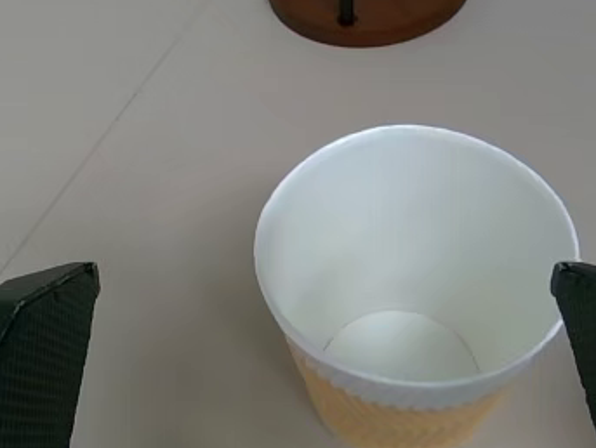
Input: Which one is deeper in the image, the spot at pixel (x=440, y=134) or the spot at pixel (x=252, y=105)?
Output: the spot at pixel (x=252, y=105)
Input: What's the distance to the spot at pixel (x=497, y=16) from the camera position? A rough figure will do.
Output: 13 inches
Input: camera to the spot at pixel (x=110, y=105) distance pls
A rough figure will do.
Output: 13 inches
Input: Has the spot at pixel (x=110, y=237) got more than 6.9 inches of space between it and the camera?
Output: yes
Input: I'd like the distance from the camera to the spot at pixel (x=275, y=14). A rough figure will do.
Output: 14 inches
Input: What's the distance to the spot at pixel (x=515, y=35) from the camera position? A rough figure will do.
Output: 13 inches
